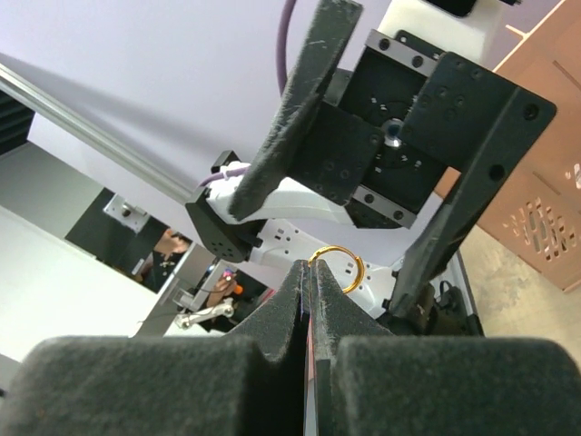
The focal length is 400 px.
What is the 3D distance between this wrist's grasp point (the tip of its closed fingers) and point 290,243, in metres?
0.381

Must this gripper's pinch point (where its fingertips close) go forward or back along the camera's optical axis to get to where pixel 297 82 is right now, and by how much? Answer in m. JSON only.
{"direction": "forward", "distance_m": 0.040}

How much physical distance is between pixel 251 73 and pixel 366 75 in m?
0.527

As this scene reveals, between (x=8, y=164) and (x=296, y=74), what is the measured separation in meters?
4.079

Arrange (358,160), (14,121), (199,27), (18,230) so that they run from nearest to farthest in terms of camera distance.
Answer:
(358,160) < (199,27) < (18,230) < (14,121)

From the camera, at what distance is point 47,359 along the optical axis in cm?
3.4

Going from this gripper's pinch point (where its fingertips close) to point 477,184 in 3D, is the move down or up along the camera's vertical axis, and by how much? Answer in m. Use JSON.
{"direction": "up", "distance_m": 0.033}

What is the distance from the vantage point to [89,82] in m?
0.782

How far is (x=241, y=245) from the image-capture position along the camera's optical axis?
1.682 feet

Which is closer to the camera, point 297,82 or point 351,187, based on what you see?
point 297,82

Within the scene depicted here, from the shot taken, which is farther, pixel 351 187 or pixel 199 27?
pixel 199 27

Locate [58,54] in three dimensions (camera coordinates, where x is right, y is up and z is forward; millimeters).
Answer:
(-433, 305, 763)

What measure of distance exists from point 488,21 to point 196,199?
34.3cm

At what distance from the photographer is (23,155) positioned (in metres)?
3.590

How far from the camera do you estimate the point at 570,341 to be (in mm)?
428

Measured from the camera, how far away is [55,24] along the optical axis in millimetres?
733

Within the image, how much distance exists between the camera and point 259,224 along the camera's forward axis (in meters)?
0.525

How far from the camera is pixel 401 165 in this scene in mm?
227

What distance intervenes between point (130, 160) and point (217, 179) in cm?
44.5

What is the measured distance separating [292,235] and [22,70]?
0.665 meters

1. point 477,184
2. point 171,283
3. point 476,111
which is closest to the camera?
point 477,184

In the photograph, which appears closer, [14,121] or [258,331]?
[258,331]

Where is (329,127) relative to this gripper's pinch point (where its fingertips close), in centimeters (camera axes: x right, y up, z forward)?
(1.4, 6.8, 7.3)

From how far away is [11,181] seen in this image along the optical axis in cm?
338.9

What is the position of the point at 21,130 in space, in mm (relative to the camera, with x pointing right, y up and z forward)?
(-2411, 786, 3667)

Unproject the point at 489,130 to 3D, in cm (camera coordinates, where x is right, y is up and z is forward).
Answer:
(9.7, 4.3, 18.7)

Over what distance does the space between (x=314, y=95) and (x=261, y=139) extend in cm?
59.3
